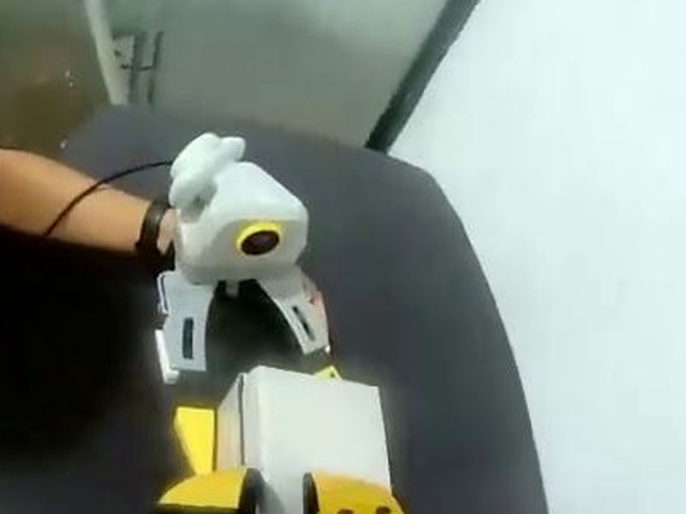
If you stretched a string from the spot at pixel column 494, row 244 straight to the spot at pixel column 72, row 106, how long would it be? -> 1051 mm
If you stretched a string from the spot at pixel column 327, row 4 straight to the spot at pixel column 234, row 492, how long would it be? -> 860 mm
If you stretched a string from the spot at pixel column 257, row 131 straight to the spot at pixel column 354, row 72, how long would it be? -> 376 mm
